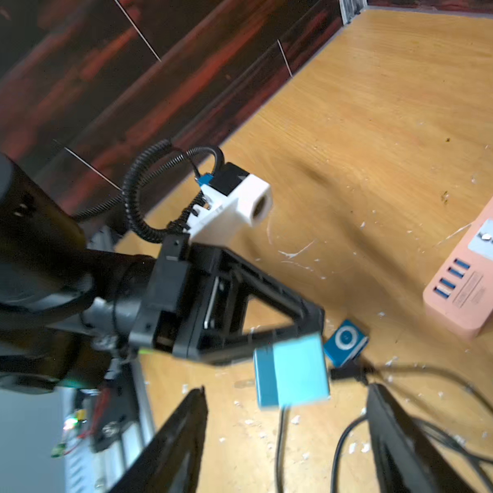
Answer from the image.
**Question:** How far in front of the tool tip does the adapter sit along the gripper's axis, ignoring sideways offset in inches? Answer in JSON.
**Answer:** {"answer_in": 1.8}

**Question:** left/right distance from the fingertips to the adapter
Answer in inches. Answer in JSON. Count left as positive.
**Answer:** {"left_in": -0.3}

